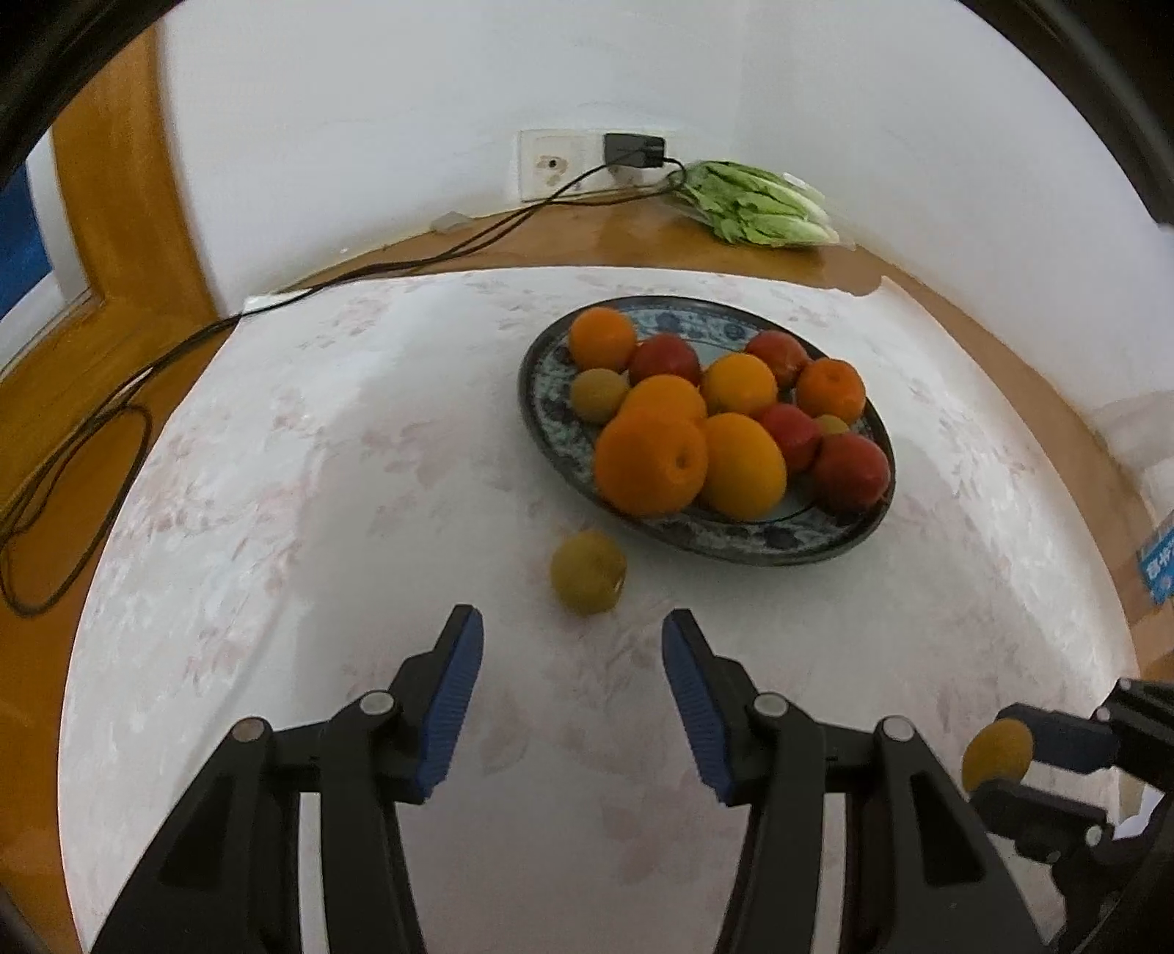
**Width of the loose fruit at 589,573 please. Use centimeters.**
2.3

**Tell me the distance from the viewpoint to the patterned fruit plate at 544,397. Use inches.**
7.3

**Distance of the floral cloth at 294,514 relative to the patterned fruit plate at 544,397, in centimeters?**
11.5

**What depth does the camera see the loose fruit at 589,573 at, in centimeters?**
12.9

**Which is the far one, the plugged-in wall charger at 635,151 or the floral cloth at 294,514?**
plugged-in wall charger

